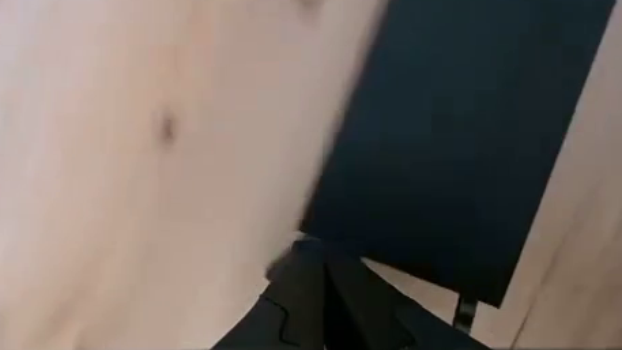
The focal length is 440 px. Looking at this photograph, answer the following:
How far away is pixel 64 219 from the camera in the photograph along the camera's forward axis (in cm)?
16.8

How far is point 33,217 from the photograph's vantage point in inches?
6.69

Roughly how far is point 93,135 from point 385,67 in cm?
11.5

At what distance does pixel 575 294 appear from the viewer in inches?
5.74

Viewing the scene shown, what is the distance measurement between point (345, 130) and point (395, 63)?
2.9 centimetres

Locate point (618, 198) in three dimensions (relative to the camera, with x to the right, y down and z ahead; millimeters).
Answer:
(98, 7, 146)

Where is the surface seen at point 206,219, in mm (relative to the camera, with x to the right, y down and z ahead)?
(-39, 17, 161)

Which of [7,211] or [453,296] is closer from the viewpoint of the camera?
[453,296]

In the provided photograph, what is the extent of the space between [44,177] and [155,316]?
0.238 ft

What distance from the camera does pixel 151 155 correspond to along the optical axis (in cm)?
16.5

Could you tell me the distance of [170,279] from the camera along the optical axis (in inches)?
6.36

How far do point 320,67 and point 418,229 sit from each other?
2.61 inches

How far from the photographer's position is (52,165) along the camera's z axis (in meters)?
0.170

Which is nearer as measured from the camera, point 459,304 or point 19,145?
point 459,304

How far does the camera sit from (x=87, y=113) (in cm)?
17.0

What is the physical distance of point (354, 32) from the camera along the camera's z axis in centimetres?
15.9

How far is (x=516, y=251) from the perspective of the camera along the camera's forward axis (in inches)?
5.80

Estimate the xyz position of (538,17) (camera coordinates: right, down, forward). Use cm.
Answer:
(7.4, -5.2, 15.0)

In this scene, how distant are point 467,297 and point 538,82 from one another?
2.93 inches

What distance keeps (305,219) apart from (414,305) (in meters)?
0.087
